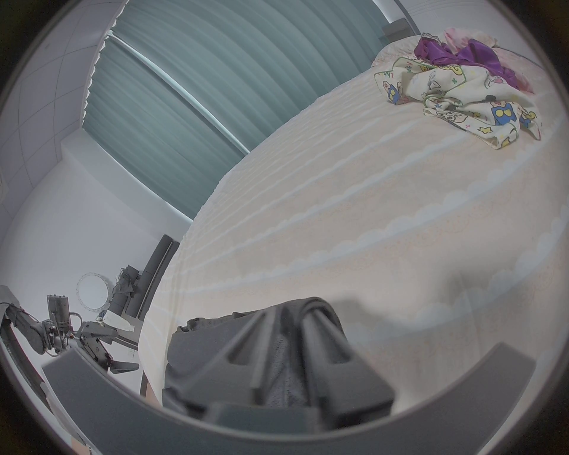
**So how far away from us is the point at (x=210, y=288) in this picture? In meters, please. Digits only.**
0.272

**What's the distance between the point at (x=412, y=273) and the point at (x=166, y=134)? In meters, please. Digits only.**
2.097

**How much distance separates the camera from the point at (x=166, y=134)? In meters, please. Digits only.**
1.262

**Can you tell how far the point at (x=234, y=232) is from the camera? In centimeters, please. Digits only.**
35.1

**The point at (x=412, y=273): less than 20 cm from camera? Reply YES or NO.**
YES

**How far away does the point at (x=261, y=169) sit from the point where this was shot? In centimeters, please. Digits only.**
53.1

